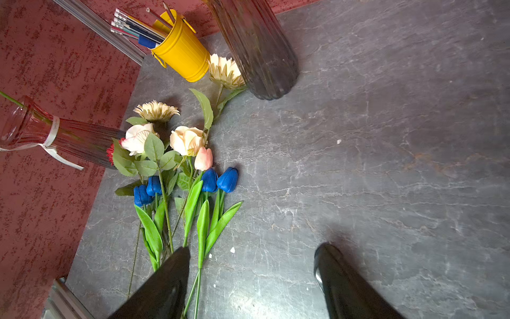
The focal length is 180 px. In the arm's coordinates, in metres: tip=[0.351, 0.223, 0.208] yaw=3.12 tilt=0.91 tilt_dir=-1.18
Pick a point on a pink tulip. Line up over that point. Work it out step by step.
Pink tulip: at (204, 156)
Going straight down, the gripper lands at: (315, 238)
Gap right in the picture ≈ -0.189 m
Gap up in the picture ≈ 0.134 m
Picture right, in the arm's axes = (cos(yaw), sin(yaw)) = (cos(3.12), sin(3.12)) = (-1.000, 0.022)
Picture up, in the arm's axes = (-sin(yaw), cos(yaw)) = (-0.022, -1.000)
Move = gap right * picture right + gap up * picture up = -0.189 * (-1.000, 0.022) + 0.134 * (-0.022, -1.000) = (0.186, -0.138) m
Target = tip + move = (0.351, 0.223) + (0.186, -0.138) = (0.537, 0.085) m
Length of the move = sqrt(0.186^2 + (-0.138)^2) = 0.232 m
Lined up before the move (within 0.02 m)? 0.232 >= 0.02, so no
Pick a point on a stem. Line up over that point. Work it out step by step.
Stem: at (137, 247)
Going straight down, the gripper lands at: (315, 238)
Gap right in the picture ≈ -0.379 m
Gap up in the picture ≈ -0.029 m
Picture right, in the arm's axes = (cos(yaw), sin(yaw)) = (cos(3.12), sin(3.12)) = (-1.000, 0.022)
Picture up, in the arm's axes = (-sin(yaw), cos(yaw)) = (-0.022, -1.000)
Move = gap right * picture right + gap up * picture up = -0.379 * (-1.000, 0.022) + (-0.029) * (-0.022, -1.000) = (0.380, 0.021) m
Target = tip + move = (0.351, 0.223) + (0.380, 0.021) = (0.731, 0.244) m
Length of the move = sqrt(0.380^2 + 0.021^2) = 0.381 m
Lined up before the move (within 0.02 m)? 0.381 >= 0.02, so no
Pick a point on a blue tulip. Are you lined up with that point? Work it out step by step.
Blue tulip: at (227, 181)
Going straight down, the gripper lands at: (315, 238)
Gap right in the picture ≈ -0.134 m
Gap up in the picture ≈ 0.084 m
Picture right, in the arm's axes = (cos(yaw), sin(yaw)) = (cos(3.12), sin(3.12)) = (-1.000, 0.022)
Picture up, in the arm's axes = (-sin(yaw), cos(yaw)) = (-0.022, -1.000)
Move = gap right * picture right + gap up * picture up = -0.134 * (-1.000, 0.022) + 0.084 * (-0.022, -1.000) = (0.132, -0.087) m
Target = tip + move = (0.351, 0.223) + (0.132, -0.087) = (0.483, 0.136) m
Length of the move = sqrt(0.132^2 + (-0.087)^2) = 0.158 m
Lined up (within 0.02 m)? 0.158 >= 0.02, so no
